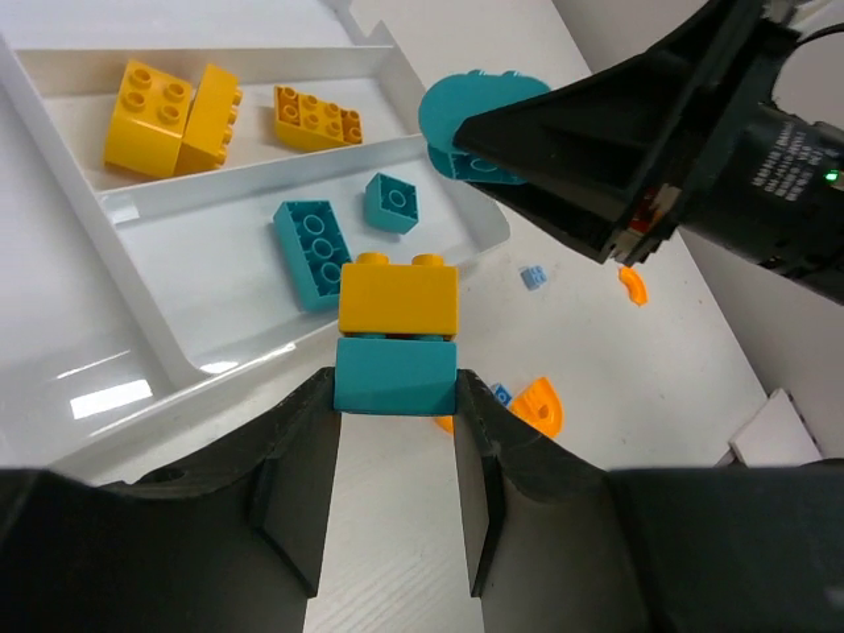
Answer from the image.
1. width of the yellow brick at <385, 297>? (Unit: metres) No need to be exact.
roughly 0.02 m
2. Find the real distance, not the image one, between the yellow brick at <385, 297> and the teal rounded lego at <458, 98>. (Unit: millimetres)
roughly 134 mm
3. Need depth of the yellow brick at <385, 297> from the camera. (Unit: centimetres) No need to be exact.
roughly 14 cm
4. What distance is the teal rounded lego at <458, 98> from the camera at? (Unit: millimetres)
roughly 233 mm
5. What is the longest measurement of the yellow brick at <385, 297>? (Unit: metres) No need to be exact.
roughly 0.03 m
